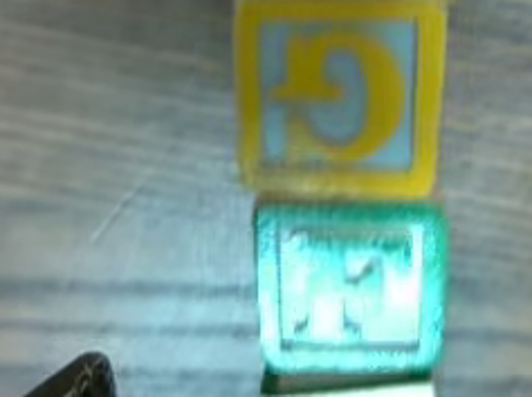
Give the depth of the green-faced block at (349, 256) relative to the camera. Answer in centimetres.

11.1 centimetres

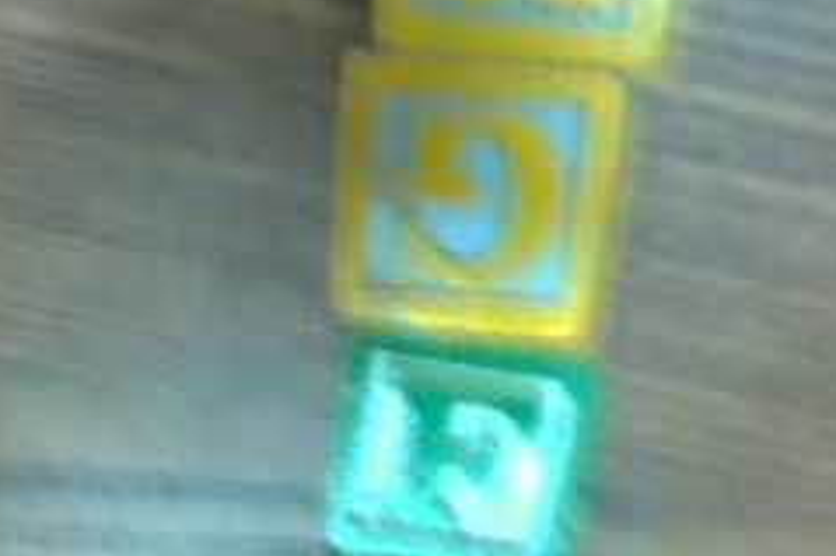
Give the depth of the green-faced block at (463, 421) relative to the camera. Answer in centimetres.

13.2 centimetres

